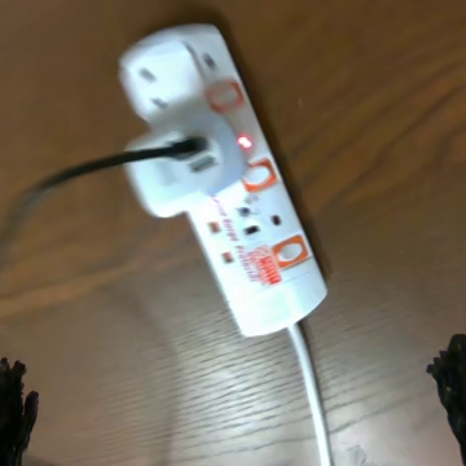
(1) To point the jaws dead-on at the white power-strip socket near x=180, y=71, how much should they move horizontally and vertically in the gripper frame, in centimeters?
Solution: Shift 2cm left and 5cm up.
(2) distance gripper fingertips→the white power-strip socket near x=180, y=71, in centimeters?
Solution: Distance is 22cm.
